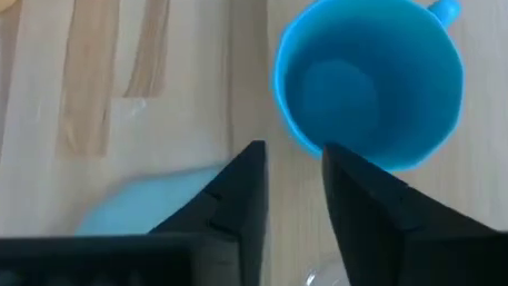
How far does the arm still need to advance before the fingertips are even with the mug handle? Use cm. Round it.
around 9 centimeters
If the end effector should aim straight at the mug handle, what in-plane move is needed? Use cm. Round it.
right by 8 centimeters and up by 3 centimeters
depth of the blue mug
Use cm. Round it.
around 25 centimeters
